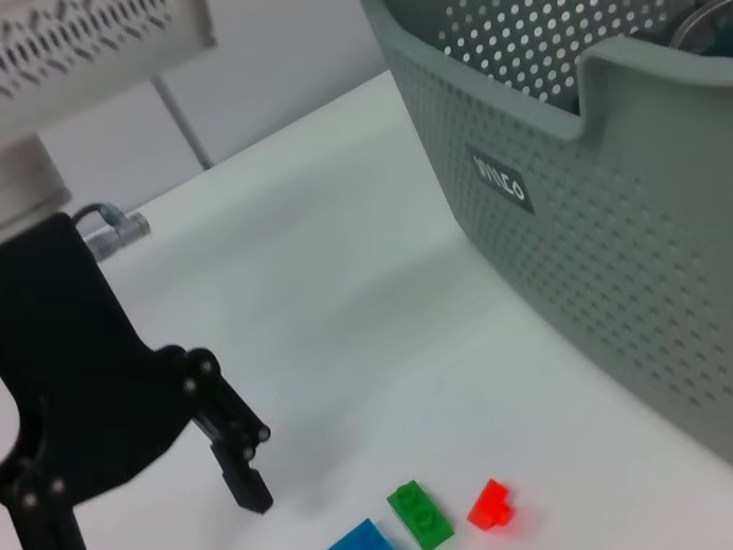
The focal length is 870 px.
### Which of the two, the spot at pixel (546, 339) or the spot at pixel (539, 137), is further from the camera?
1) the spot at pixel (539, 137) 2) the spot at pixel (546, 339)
2

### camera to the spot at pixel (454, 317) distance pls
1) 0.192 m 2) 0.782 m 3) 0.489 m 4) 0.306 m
3

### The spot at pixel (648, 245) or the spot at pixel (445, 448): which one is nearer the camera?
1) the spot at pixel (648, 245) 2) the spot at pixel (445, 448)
1

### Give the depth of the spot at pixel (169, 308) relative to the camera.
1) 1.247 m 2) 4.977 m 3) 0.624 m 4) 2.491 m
3

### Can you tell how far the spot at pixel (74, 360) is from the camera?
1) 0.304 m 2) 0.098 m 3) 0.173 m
1

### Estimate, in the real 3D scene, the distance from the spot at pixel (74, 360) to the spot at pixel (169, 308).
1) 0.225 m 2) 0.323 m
2

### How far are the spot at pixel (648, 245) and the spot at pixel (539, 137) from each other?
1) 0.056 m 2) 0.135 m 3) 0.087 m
1

